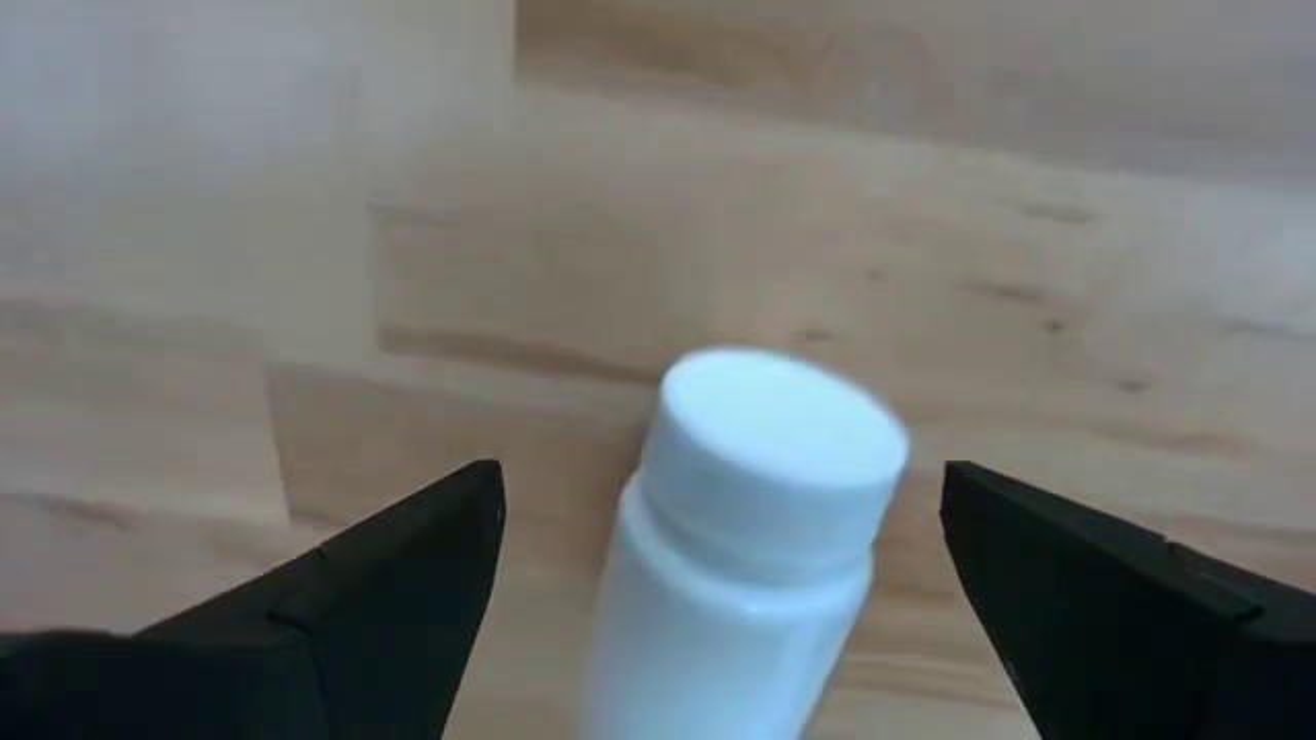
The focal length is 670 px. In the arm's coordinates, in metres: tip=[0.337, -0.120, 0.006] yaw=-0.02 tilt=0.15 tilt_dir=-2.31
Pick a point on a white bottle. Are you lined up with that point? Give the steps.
White bottle: at (733, 607)
Spot straight below the gripper: (733, 437)
Error right in the image ≈ 0.001 m
Error up in the image ≈ -0.013 m
Image right, in the arm's axes = (cos(yaw), sin(yaw)) = (cos(-0.02), sin(-0.02)) = (1.000, -0.020)
Image up, in the arm's axes = (-sin(yaw), cos(yaw)) = (0.020, 1.000)
Move = error right × image right + error up × image up = 0.001 × (1.000, -0.020) + (-0.013) × (0.020, 1.000) = (0.001, -0.013) m
Target = tip + move = (0.337, -0.120) + (0.001, -0.013) = (0.338, -0.133) m
Distance to move = √(0.001² + (-0.013)²) = 0.013 m
Lined up (within 0.02 m)? 0.013 < 0.02, so yes
